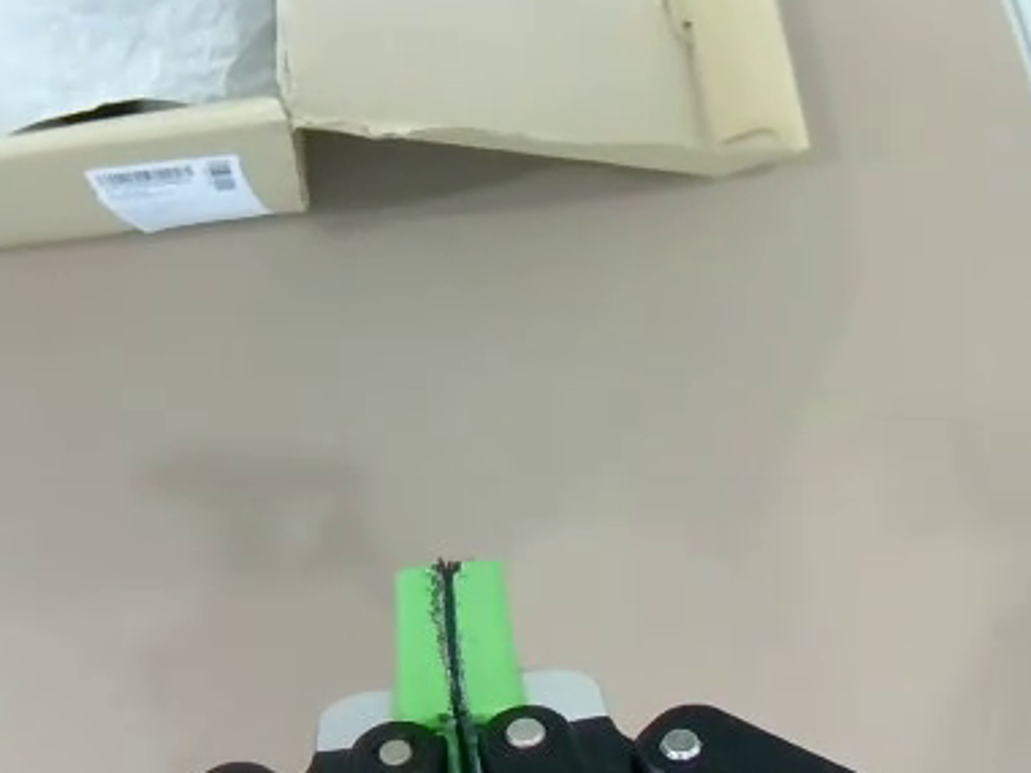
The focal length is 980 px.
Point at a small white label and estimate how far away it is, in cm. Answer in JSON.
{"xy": [172, 188], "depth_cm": 32.7}
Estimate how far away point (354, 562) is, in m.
0.381
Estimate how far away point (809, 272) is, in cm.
40.5
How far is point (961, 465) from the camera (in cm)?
40.0
